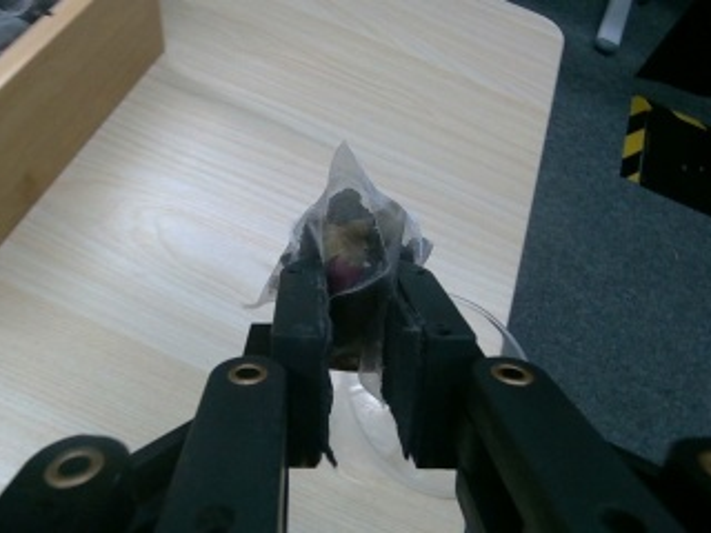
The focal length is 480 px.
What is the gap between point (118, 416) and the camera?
0.725ft

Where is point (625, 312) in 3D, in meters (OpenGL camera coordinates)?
(0.618, -0.105, -1.171)

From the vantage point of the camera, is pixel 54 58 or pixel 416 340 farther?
pixel 54 58

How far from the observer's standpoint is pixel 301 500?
0.23 meters

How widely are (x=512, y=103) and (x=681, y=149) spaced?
1.34m

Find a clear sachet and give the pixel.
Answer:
(352, 218)

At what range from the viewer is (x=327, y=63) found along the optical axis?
361mm

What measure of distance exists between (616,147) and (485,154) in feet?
4.14

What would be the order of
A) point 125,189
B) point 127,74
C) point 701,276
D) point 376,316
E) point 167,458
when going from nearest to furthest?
point 167,458 < point 376,316 < point 125,189 < point 127,74 < point 701,276

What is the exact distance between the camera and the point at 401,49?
1.268 ft

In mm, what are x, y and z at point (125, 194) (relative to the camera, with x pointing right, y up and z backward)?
(-136, 43, -273)

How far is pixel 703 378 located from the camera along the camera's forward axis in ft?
3.75

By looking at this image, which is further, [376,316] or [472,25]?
[472,25]

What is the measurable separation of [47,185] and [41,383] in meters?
0.12

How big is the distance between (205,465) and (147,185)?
0.26 metres

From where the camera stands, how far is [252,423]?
60 mm

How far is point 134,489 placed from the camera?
0.06 meters

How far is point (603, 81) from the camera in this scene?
1.54 meters
